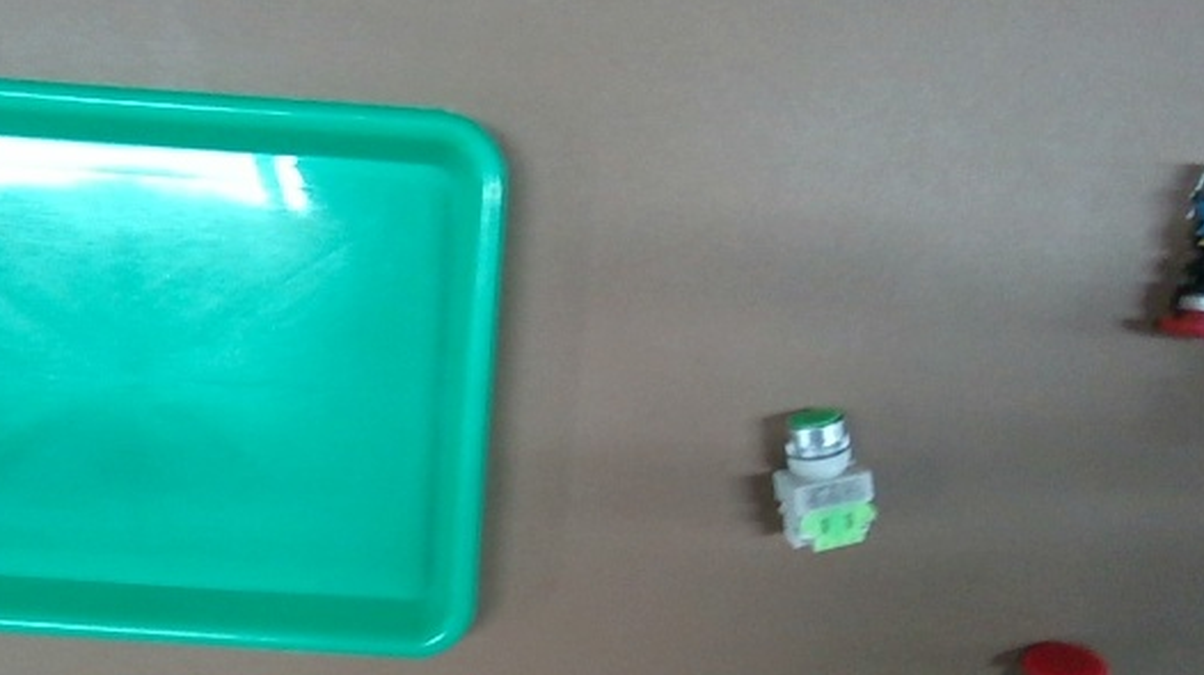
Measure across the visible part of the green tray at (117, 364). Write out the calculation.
Physical size ≈ 25.0 cm
Opposite edges: (91, 635), (129, 92)
Apparent size = √((129 - 91)² + (635 - 92)²) = 544 px
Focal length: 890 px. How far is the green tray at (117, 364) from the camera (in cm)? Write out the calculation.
Distance = focal length · physical size / apparent size = 890 · 25.0 / 544 = 40.9 cm
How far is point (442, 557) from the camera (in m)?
0.433
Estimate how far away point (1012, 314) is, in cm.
42.1
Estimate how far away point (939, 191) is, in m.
0.403
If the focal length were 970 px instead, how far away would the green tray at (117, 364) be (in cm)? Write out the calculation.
Distance = focal length · physical size / apparent size = 970 · 25.0 / 544 = 44.6 cm
